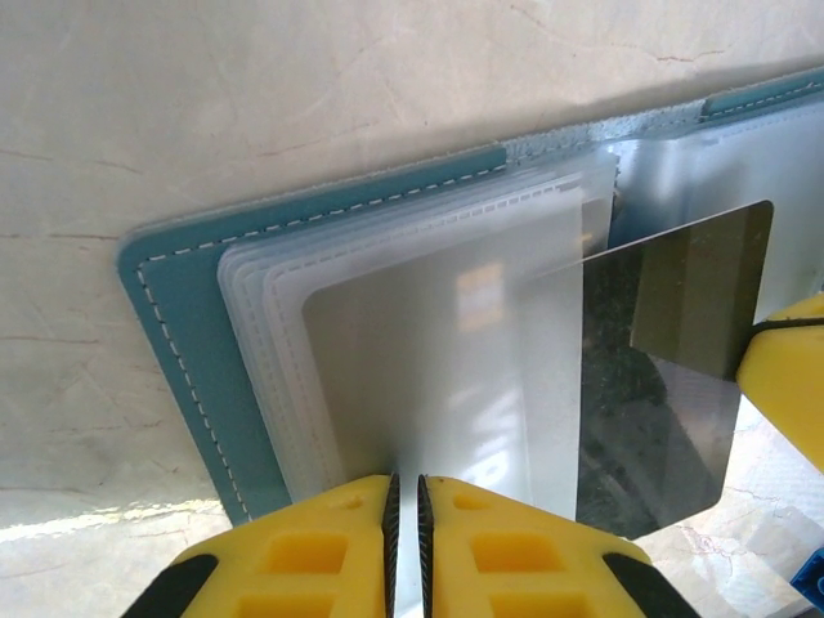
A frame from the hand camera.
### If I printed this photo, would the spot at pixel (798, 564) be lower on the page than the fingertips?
yes

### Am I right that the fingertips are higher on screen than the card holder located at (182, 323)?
no

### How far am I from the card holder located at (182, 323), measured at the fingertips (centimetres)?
5.1

